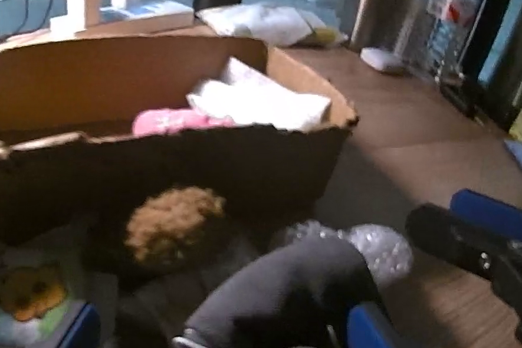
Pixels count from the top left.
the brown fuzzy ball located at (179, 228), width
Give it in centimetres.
The estimated width of the brown fuzzy ball located at (179, 228) is 4 centimetres.
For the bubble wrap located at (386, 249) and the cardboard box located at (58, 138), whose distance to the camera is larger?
Of the bubble wrap located at (386, 249) and the cardboard box located at (58, 138), the one farther from the camera is the bubble wrap.
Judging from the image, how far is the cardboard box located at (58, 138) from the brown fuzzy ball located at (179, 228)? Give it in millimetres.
The actual distance between the cardboard box located at (58, 138) and the brown fuzzy ball located at (179, 228) is close to 61 millimetres.
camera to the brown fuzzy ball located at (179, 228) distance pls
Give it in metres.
Looking through the camera, the brown fuzzy ball located at (179, 228) is about 0.13 metres away.
